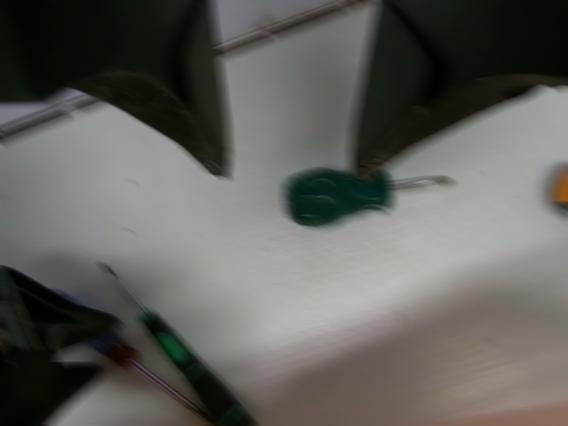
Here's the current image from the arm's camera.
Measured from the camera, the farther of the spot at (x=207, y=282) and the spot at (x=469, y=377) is the spot at (x=207, y=282).
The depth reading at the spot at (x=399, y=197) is 258 millimetres.
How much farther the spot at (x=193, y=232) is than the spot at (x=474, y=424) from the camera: 53 millimetres.
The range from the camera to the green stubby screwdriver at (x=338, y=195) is 240 millimetres.
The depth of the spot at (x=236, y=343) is 263 millimetres.
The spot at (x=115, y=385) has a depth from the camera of 275 millimetres.
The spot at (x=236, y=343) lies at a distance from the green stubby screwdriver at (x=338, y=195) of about 113 millimetres.
